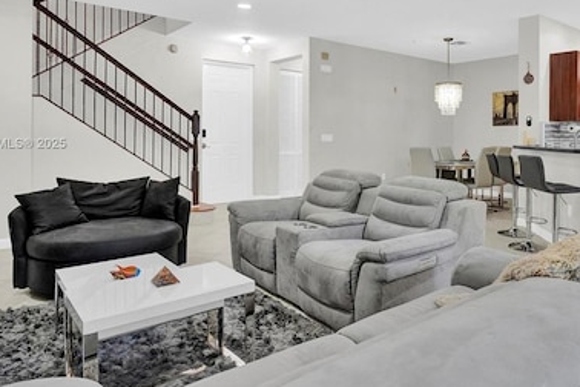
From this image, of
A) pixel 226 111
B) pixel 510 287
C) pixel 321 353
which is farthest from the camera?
pixel 226 111

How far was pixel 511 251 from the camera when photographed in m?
4.33

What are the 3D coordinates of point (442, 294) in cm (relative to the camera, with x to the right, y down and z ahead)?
(63, 41, 185)

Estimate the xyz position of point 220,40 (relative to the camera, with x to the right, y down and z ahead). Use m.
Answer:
(-1.08, -2.46, 7.37)

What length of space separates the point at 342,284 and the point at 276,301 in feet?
2.58

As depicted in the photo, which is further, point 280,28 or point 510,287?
point 280,28

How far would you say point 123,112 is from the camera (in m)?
7.07

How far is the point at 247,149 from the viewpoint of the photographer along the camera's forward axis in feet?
26.3

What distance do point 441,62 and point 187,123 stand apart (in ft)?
16.4

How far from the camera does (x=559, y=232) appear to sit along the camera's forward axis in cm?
463

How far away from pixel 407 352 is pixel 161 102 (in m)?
7.11

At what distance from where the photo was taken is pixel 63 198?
386 centimetres

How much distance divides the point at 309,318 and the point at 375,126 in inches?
212

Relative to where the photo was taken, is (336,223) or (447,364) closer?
(447,364)

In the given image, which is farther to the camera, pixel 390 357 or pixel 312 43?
pixel 312 43

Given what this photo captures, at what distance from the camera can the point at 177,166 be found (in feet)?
24.4

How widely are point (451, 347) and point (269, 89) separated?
7503 mm

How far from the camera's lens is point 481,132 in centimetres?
848

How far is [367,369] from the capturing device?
609mm

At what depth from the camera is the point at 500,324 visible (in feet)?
2.34

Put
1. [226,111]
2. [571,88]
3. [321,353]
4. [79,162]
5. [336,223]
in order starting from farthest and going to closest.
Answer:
[226,111] → [79,162] → [571,88] → [336,223] → [321,353]

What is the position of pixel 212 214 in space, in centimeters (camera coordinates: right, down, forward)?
(-98, 25, 636)

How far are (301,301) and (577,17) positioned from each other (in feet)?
16.3
